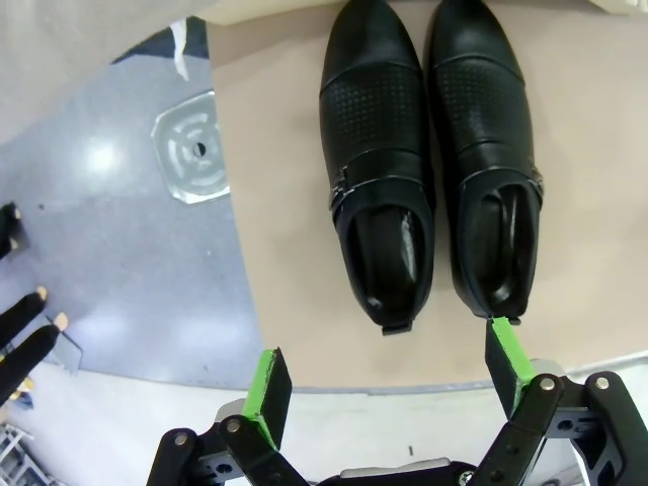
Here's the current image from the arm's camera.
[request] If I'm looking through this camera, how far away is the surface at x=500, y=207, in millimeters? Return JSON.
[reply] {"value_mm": 253}
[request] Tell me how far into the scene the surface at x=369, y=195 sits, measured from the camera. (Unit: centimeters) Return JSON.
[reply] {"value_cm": 24.2}
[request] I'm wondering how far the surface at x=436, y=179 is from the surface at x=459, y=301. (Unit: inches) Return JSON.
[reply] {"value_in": 5.2}
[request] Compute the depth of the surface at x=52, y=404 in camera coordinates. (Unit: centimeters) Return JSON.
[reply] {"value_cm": 218.6}
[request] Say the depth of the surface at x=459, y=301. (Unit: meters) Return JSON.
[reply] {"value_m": 0.364}
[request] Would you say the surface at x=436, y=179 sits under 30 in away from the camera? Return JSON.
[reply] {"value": true}
